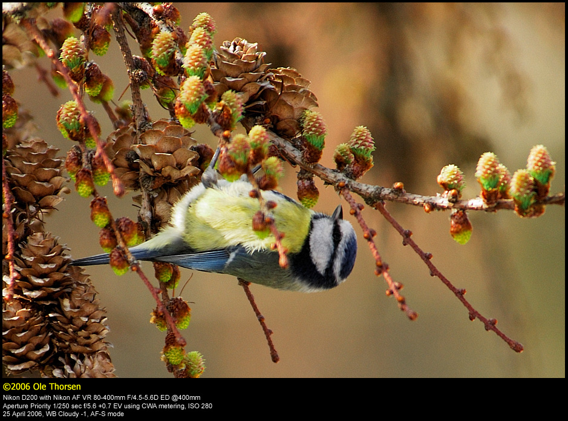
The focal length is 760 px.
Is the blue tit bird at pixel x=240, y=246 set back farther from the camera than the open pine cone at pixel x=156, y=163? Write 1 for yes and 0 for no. 1
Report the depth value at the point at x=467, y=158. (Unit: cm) 41.7
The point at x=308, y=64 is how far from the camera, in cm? 42.1
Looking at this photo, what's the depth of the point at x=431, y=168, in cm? 42.8
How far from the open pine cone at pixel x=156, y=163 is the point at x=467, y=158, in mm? 196
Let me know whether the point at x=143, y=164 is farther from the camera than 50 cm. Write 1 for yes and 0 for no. 0
